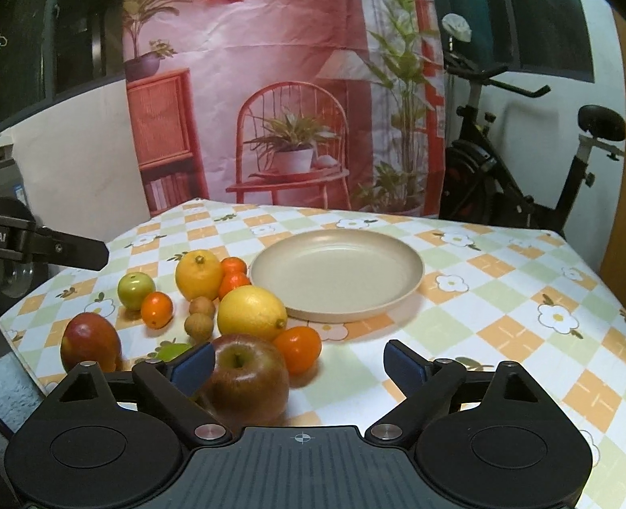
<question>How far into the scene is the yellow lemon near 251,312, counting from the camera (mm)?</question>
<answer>Estimated at 229 millimetres.</answer>
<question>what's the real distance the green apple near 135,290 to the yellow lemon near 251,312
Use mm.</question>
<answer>Somewhere around 167 millimetres.</answer>
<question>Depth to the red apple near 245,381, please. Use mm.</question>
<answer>About 161 millimetres from the camera.</answer>
